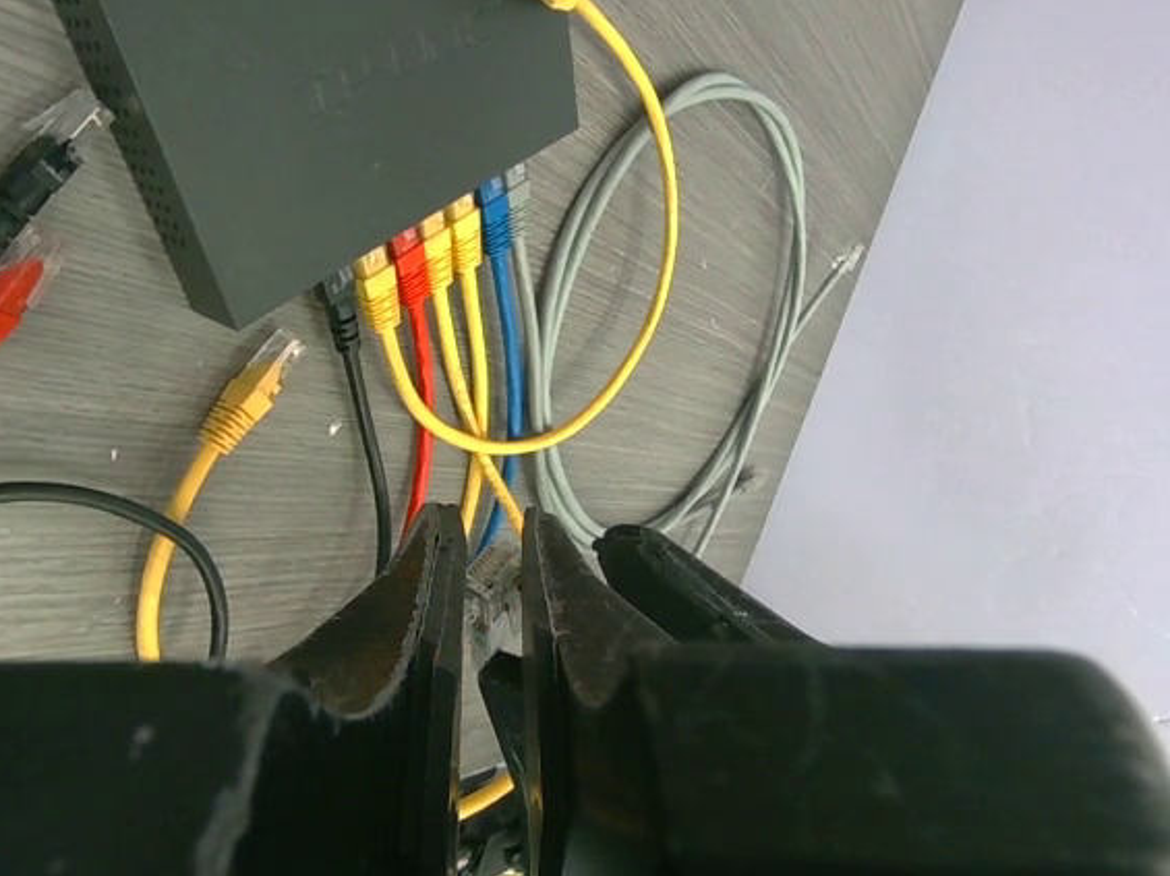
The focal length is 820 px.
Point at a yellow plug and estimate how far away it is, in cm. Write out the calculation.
Position in the image: (247, 398)
Opposite edges: (208, 442), (299, 340)
Apparent span = √((299 - 208)² + (442 - 340)²) = 137 px
Physical span ≈ 4.3 cm
Distance = focal length × physical span / apparent span = 820 × 4.3 / 137 = 25.7 cm
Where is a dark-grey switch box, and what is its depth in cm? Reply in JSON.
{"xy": [311, 88], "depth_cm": 21.7}
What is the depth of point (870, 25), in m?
0.543
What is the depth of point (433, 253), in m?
0.285
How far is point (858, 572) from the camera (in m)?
0.706
